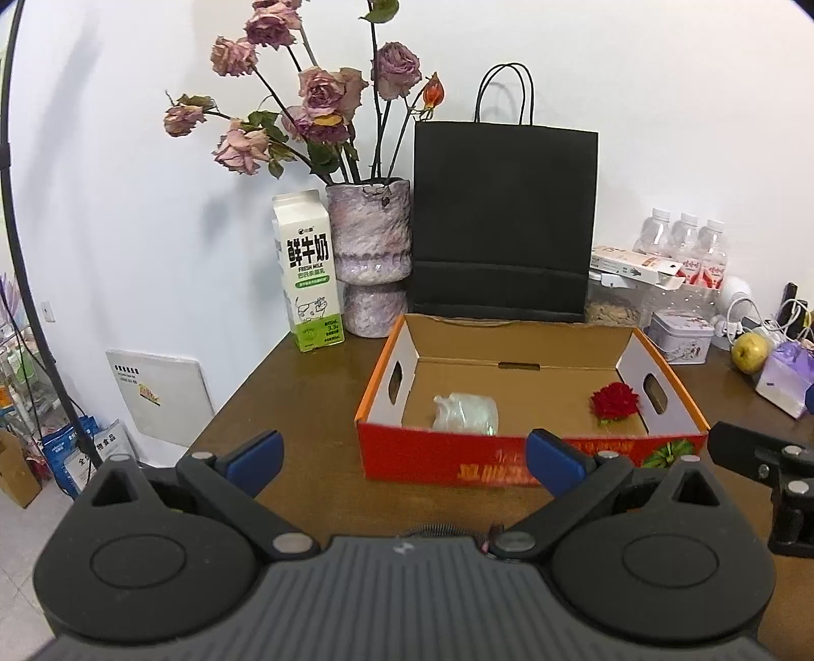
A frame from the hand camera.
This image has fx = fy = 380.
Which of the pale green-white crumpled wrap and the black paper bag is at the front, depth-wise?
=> The pale green-white crumpled wrap
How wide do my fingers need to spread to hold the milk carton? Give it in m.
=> 0.077 meters
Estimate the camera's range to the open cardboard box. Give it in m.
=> 0.305 meters
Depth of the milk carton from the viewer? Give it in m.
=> 0.530 meters
